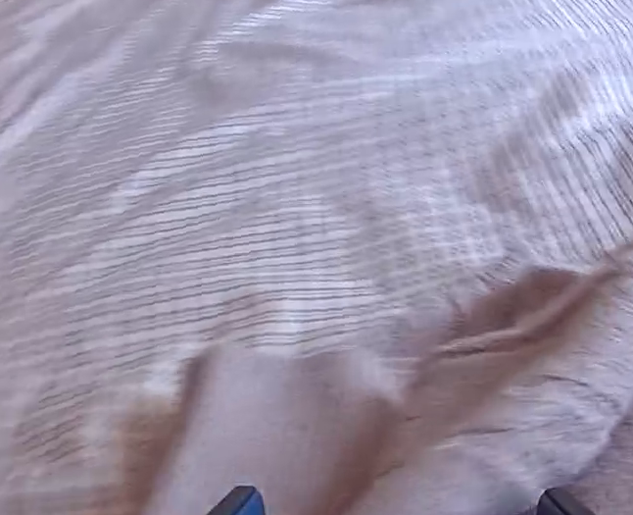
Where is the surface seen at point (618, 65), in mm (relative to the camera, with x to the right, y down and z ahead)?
(191, -128, 432)

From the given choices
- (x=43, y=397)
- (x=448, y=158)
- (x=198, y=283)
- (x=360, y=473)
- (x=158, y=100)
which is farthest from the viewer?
(x=158, y=100)

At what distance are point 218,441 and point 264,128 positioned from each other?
265 millimetres

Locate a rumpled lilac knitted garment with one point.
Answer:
(488, 388)

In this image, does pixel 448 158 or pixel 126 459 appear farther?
pixel 448 158

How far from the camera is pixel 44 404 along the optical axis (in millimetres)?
309

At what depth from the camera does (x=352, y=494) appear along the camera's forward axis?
22.9cm

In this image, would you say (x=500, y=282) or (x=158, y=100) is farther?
(x=158, y=100)

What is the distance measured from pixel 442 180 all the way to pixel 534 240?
74 mm

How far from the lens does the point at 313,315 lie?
1.050 feet

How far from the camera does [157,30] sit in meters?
0.741

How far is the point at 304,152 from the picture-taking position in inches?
17.28

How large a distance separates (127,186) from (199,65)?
193 mm

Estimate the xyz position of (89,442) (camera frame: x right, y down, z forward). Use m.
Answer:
(-0.093, 0.073, 0.280)

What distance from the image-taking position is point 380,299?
321mm

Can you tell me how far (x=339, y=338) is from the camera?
30.0cm

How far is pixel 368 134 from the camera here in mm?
440

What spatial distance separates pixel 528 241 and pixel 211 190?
19.0 centimetres
